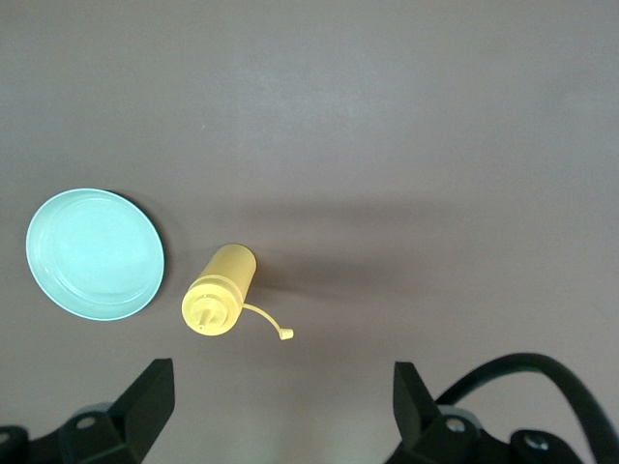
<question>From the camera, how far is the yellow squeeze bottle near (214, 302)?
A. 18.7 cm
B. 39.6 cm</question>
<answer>B</answer>
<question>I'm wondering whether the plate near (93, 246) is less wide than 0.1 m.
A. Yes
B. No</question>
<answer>B</answer>
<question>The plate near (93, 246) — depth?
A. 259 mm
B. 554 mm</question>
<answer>B</answer>
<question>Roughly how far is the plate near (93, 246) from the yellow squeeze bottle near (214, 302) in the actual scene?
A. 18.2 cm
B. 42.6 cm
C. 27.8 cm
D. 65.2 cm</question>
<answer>C</answer>
